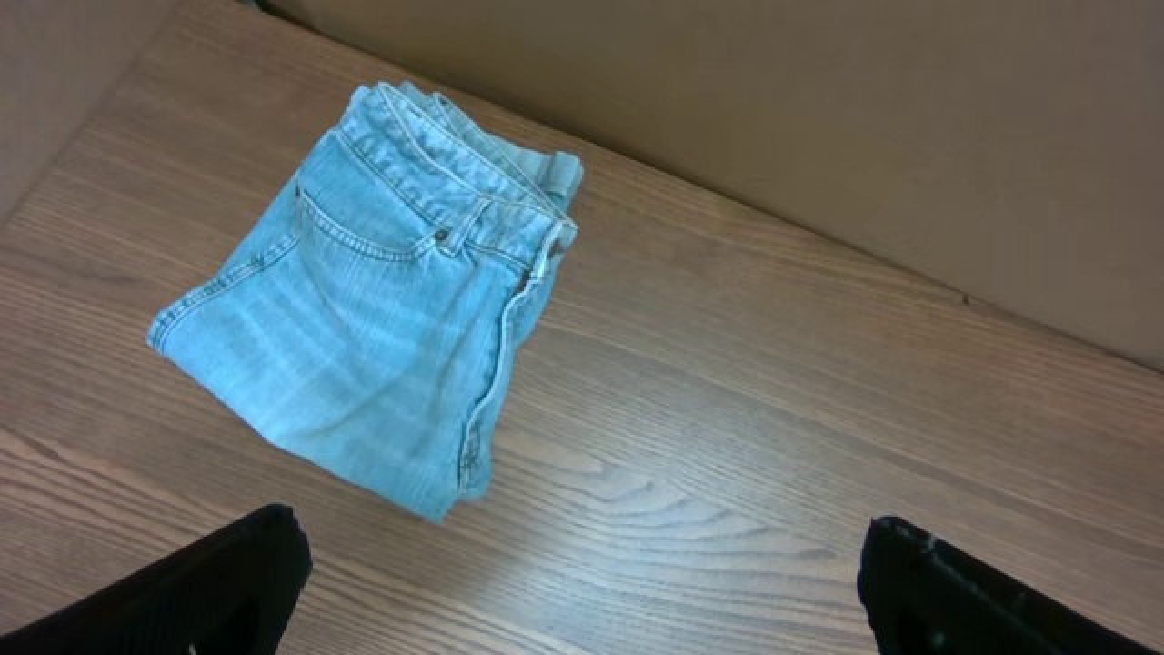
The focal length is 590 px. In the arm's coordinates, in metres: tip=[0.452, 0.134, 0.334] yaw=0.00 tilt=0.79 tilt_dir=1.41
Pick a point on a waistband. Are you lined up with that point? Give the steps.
Waistband: at (466, 197)
Where the gripper would land if lowered straight down: (503, 529)
Error right in the picture ≈ -0.040 m
Error up in the picture ≈ 0.223 m
Picture right, in the arm's axes = (cos(yaw), sin(yaw)) = (cos(0.00), sin(0.00)) = (1.000, 0.000)
Picture up, in the arm's axes = (-sin(yaw), cos(yaw)) = (0.000, 1.000)
Move = error right × picture right + error up × picture up = -0.040 × (1.000, 0.000) + 0.223 × (0.000, 1.000) = (-0.040, 0.223) m
Goal = tip + move = (0.452, 0.134) + (-0.040, 0.223) = (0.412, 0.357) m
Length of the move = √((-0.040)² + 0.223²) = 0.227 m
Lined up (within 0.02 m)? 0.227 ≥ 0.02, so no
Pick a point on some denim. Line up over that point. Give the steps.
Denim: at (353, 328)
Where the gripper would land if lowered straight down: (503, 529)
Error right in the picture ≈ -0.109 m
Error up in the picture ≈ 0.128 m
Picture right, in the arm's axes = (cos(yaw), sin(yaw)) = (cos(0.00), sin(0.00)) = (1.000, 0.000)
Picture up, in the arm's axes = (-sin(yaw), cos(yaw)) = (0.000, 1.000)
Move = error right × picture right + error up × picture up = -0.109 × (1.000, 0.000) + 0.128 × (0.000, 1.000) = (-0.109, 0.128) m
Goal = tip + move = (0.452, 0.134) + (-0.109, 0.128) = (0.343, 0.262) m
Length of the move = √((-0.109)² + 0.128²) = 0.168 m
Lined up already (within 0.02 m)? 0.168 ≥ 0.02, so no
